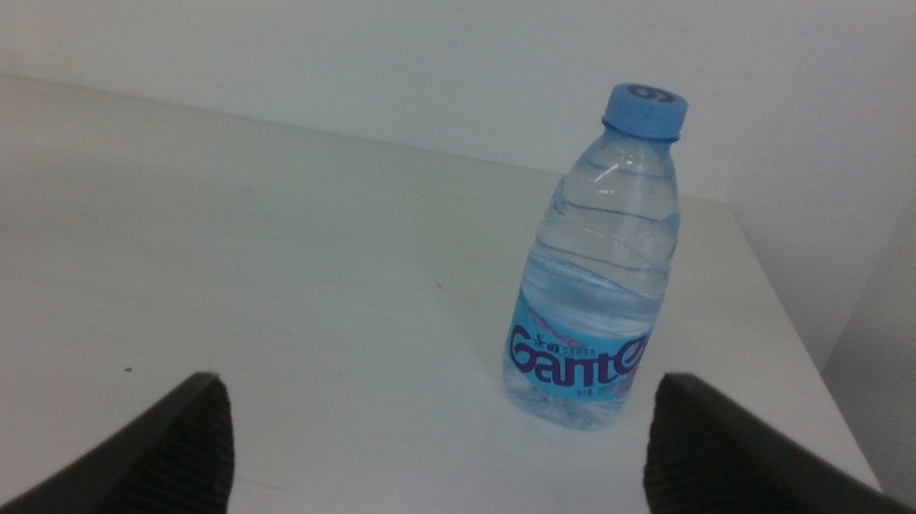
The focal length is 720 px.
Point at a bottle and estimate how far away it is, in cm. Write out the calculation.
Location: (600, 254)
Endpoints: (554, 421), (649, 87)
Apparent span = √((649 − 554)² + (421 − 87)²) = 347 px
Actual span ≈ 16.4 cm
Depth = focal length × actual span / apparent span = 720 × 16.4 / 347 = 34.0 cm
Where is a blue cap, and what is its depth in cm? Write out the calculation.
Location: (646, 110)
Endpoints: (608, 101), (681, 122)
Apparent span = √((681 − 608)² + (122 − 101)²) = 76 px
Actual span ≈ 3.0 cm
Depth = focal length × actual span / apparent span = 720 × 3.0 / 76 = 28.4 cm
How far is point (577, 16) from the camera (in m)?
0.58
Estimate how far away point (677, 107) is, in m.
0.29
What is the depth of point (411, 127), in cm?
65.1
